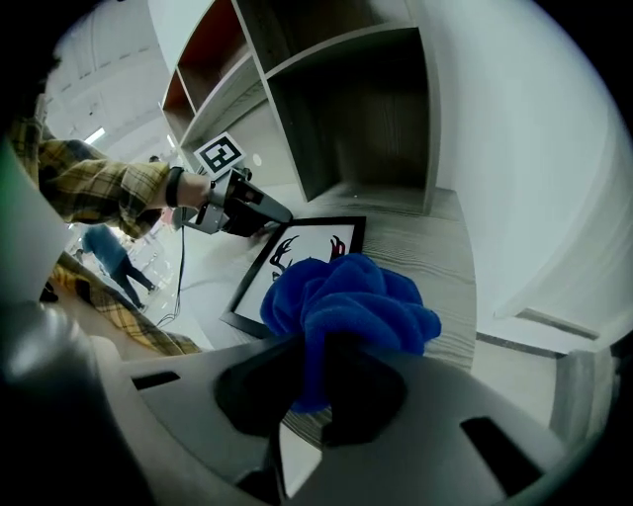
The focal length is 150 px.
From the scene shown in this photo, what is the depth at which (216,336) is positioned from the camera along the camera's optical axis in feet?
0.526

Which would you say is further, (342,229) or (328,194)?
(328,194)

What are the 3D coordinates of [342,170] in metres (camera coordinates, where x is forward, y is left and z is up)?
(0.368, -0.069, 0.229)

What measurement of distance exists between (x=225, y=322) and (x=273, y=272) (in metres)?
0.097

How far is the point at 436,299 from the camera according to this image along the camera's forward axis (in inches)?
5.01

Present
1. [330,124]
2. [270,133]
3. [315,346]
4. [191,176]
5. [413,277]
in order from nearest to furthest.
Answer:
[315,346]
[413,277]
[191,176]
[330,124]
[270,133]

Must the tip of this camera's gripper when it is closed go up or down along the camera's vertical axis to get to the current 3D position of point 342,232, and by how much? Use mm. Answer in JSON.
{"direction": "up", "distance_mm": 87}

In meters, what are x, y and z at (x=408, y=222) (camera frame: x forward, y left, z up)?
(0.213, -0.146, 0.052)

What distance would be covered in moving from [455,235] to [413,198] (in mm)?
118

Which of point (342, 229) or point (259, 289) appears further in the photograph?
point (342, 229)

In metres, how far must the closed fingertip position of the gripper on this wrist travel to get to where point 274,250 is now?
0.155

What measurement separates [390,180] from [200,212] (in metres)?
0.404

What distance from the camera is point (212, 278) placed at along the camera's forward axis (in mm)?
246

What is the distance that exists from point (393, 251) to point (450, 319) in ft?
0.347

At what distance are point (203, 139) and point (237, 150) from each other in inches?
26.11

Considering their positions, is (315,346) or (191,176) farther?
(191,176)

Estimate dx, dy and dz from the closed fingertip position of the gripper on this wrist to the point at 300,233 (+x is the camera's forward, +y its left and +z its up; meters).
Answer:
(0.141, 0.022, 0.089)

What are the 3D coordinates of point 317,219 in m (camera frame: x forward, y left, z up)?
(0.260, -0.001, 0.063)

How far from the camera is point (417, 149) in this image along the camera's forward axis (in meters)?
0.238

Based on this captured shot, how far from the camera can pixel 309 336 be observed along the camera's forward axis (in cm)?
9.0

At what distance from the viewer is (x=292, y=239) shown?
24.1 cm

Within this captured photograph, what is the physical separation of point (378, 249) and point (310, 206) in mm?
196

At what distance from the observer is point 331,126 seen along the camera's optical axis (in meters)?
0.292

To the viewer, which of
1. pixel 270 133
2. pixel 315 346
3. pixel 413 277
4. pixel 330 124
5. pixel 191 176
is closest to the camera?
pixel 315 346

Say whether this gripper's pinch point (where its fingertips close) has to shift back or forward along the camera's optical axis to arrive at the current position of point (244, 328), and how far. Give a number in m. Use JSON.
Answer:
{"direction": "forward", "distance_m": 0.052}

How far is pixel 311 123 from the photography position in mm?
275

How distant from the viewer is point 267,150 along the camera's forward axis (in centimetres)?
44.5
